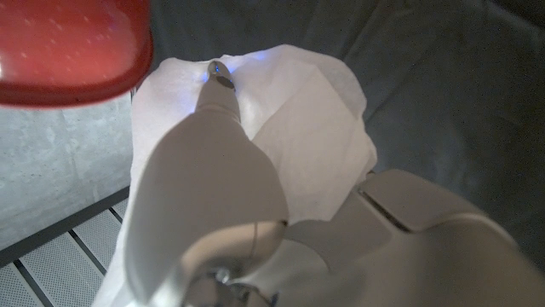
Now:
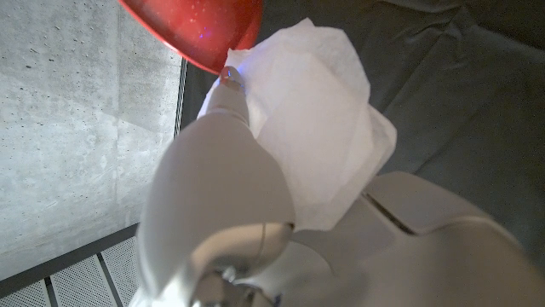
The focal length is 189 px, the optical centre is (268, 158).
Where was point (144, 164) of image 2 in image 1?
[102, 134]
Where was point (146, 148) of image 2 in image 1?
[100, 116]
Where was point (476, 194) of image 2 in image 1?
[414, 135]
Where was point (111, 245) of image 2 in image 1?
[83, 220]
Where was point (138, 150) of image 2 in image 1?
[91, 119]
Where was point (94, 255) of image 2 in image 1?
[66, 233]
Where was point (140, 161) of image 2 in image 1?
[96, 131]
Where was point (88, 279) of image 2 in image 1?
[65, 257]
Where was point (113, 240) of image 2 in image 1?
[84, 215]
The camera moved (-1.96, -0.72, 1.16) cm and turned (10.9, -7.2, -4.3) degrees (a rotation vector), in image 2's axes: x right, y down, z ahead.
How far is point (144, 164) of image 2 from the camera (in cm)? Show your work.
Match in image 1: (102, 134)
Lens distortion: small
Without the rotation = (102, 134) rotated by (-10.9, 7.2, 4.3) degrees = (142, 160)
Disparity in y = 160 − 164 = -4 px, too small to triangulate
Estimated depth ≈ 109.3 cm
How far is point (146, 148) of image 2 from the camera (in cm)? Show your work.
Match in image 1: (100, 116)
Lens distortion: small
Without the rotation = (100, 116) rotated by (-10.9, 7.2, 4.3) degrees = (144, 145)
Disparity in y = 145 − 148 = -3 px, too small to triangulate
Estimated depth ≈ 103.7 cm
